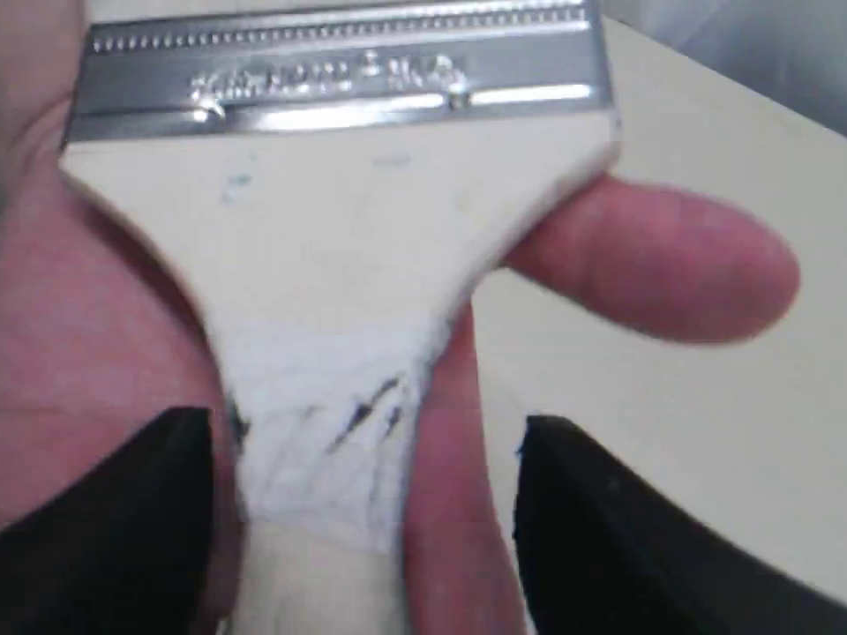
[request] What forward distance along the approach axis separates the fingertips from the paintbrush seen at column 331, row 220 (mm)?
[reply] 10 mm.
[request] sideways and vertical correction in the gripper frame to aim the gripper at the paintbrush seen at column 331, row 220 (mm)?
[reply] Left: 5 mm, then up: 37 mm.
